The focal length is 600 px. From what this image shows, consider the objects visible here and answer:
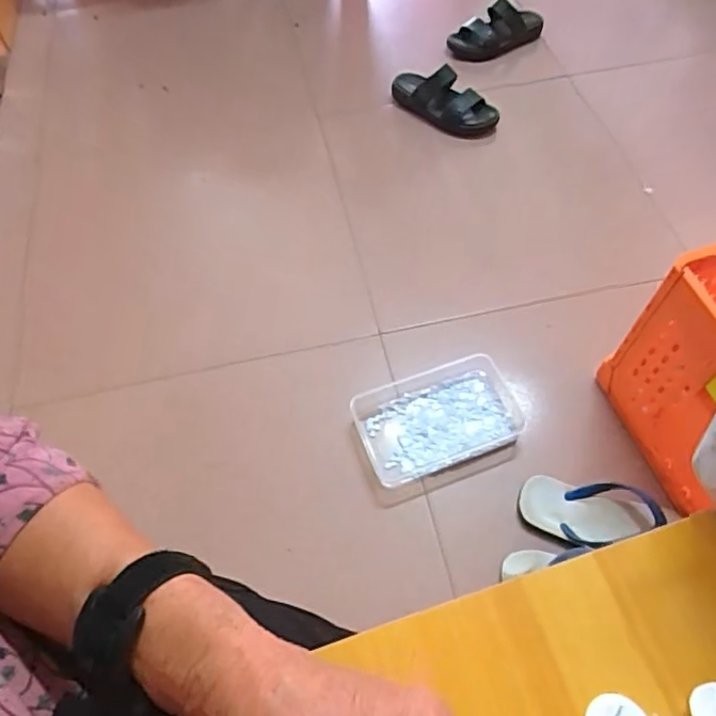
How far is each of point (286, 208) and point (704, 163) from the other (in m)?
0.920

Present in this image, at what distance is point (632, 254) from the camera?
1.337 meters

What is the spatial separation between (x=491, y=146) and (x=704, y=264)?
74.2cm

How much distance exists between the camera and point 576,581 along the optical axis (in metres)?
0.334

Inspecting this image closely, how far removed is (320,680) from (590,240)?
4.339 feet

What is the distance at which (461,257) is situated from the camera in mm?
1516

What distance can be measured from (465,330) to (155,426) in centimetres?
53.1

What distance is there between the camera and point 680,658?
0.313m

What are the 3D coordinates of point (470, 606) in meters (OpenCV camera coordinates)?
(0.061, 0.134, 0.327)

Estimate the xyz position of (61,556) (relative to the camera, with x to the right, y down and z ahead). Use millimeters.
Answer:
(-140, 93, 290)

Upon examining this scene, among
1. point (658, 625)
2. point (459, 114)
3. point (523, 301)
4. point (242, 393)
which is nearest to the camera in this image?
point (658, 625)

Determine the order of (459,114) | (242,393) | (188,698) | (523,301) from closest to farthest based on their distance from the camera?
(188,698) → (242,393) → (523,301) → (459,114)

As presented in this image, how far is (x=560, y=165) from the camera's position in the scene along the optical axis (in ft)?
4.503

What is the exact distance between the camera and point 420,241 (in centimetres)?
156.1

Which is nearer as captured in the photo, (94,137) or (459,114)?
(459,114)

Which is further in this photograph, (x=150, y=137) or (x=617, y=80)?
(x=150, y=137)

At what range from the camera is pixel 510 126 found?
4.444 ft

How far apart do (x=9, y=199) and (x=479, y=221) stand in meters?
1.088

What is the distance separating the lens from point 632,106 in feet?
4.276

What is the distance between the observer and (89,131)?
1.464 metres

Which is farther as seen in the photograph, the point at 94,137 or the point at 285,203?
the point at 94,137

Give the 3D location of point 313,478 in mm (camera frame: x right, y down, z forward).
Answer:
(-65, 176, 887)

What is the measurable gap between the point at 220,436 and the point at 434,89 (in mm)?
875
